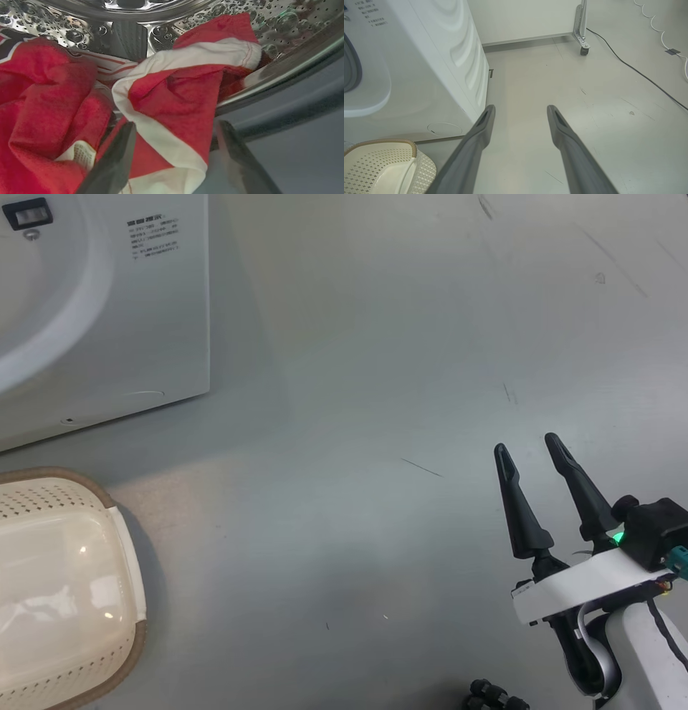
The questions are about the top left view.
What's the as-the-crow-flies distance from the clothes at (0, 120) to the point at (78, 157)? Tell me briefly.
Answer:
Measured in 3D, the distance from the clothes at (0, 120) to the point at (78, 157) is 5.7 cm.
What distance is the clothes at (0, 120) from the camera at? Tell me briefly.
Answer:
In this image, the depth of the clothes at (0, 120) is roughly 12.9 cm.
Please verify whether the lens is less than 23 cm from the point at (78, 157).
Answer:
Yep
